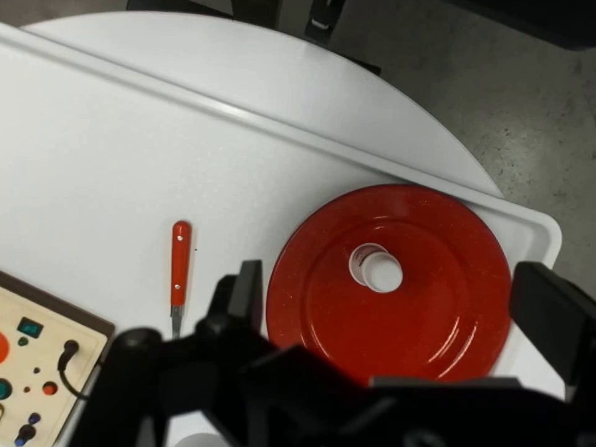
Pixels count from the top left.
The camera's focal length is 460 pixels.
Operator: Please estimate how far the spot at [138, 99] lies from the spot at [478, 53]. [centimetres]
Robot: 110.4 cm
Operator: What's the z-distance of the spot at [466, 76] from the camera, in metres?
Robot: 1.270 m
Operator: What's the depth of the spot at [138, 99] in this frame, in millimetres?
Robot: 442 mm
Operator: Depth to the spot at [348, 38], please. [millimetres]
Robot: 1234 mm
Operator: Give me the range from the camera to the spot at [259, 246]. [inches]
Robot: 18.6 in
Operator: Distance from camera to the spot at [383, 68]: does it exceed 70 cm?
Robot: yes
